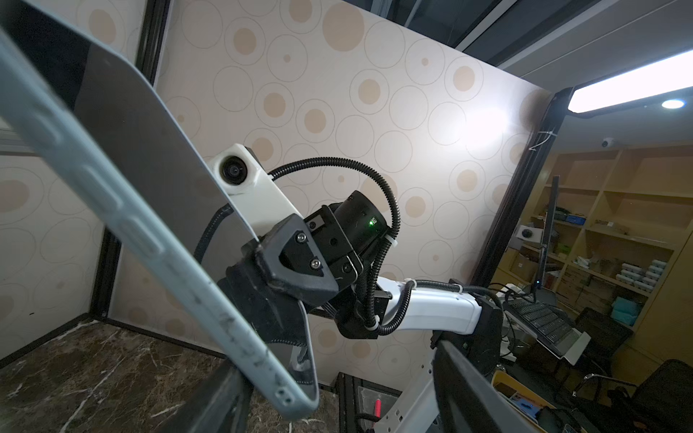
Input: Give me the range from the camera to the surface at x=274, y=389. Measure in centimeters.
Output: I'd estimate 8.0cm.
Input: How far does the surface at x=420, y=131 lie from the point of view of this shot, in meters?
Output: Maybe 0.659m.
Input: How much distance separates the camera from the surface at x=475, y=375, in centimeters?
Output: 7.4cm from the camera.
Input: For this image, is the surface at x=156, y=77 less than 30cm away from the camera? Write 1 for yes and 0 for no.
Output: 0
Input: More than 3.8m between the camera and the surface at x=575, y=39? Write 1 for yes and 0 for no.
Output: 0
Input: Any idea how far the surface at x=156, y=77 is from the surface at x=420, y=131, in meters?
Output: roughly 0.701m
